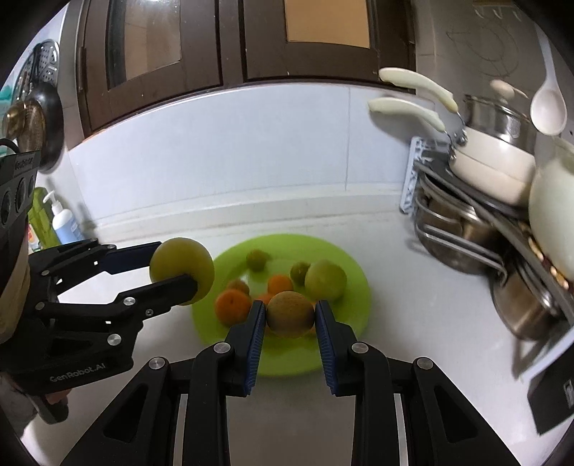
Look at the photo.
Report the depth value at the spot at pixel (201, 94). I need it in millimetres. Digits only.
288
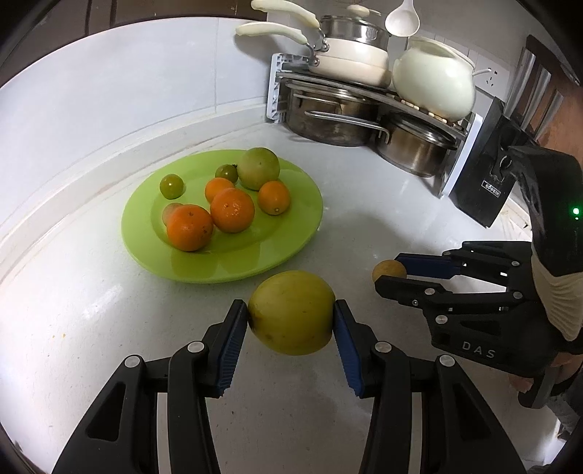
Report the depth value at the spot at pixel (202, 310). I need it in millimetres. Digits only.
160
